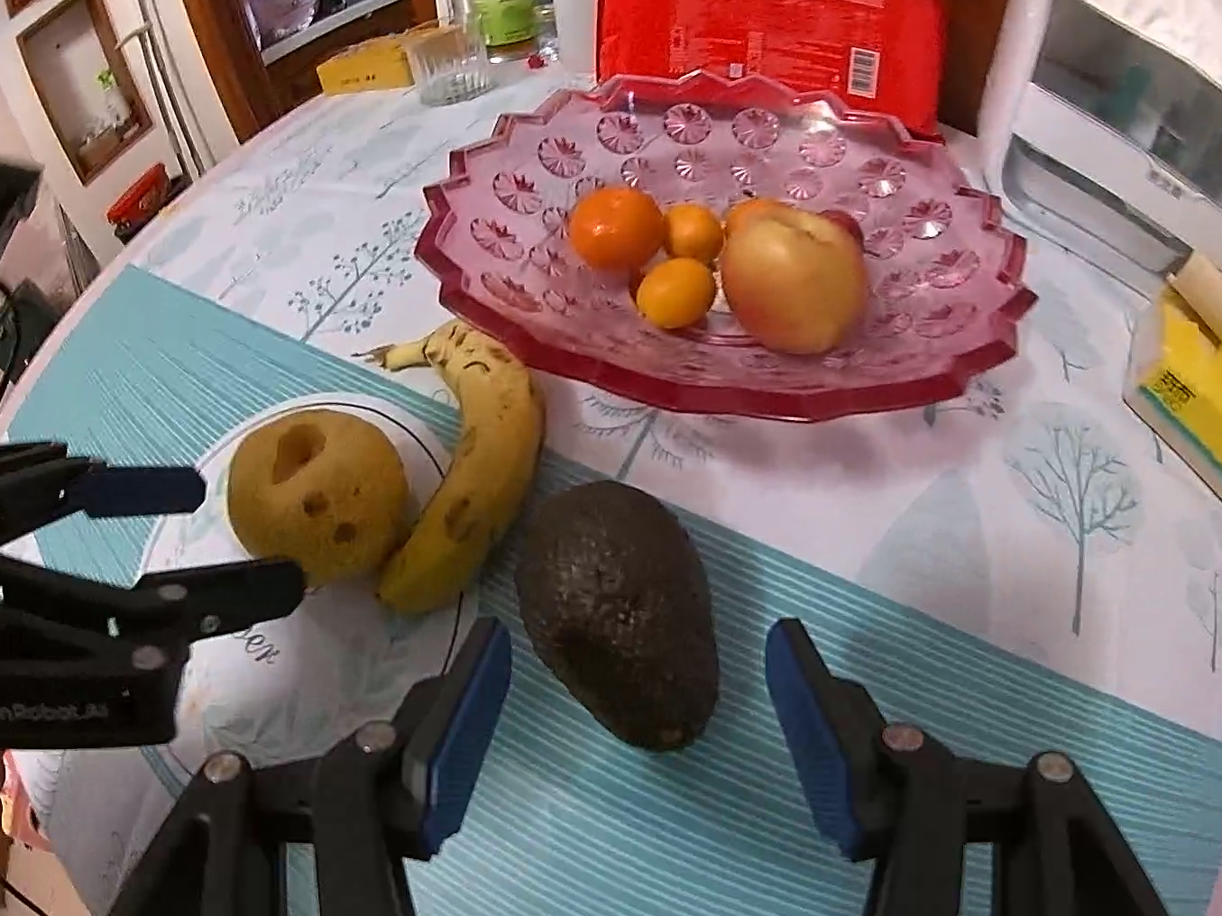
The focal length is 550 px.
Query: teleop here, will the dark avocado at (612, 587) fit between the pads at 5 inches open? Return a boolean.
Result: true
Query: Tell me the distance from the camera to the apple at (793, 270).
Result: 7.6 inches
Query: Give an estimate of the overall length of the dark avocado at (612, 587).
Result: 3.1 inches
